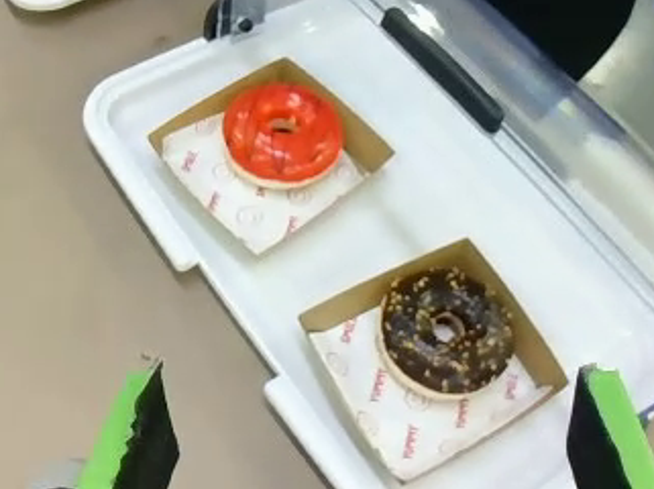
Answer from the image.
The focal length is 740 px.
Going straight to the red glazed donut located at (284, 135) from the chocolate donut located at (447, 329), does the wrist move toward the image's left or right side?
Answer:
left
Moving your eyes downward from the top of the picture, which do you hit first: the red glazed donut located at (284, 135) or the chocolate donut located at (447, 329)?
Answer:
the red glazed donut
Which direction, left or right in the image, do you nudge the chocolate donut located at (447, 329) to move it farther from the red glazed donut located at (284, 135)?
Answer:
right
